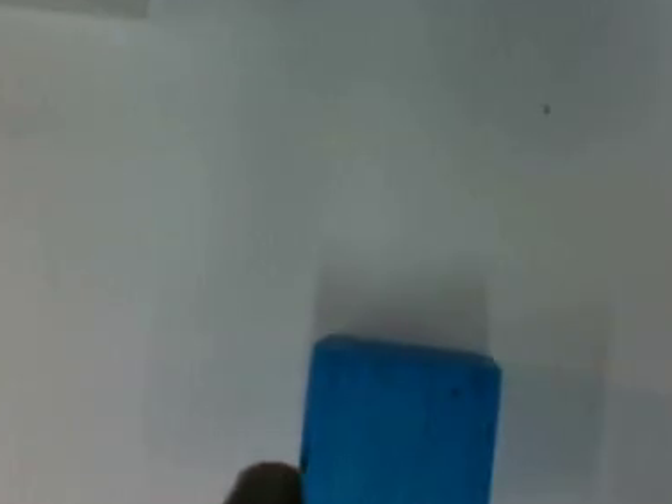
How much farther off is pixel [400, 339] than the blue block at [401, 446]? Something like 2.0 inches.
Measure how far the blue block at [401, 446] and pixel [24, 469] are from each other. Estimated: 4.9 inches.
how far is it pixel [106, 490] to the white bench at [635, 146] It comes to 7.5 inches.
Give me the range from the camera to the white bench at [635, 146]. Roughly 12.8 inches.
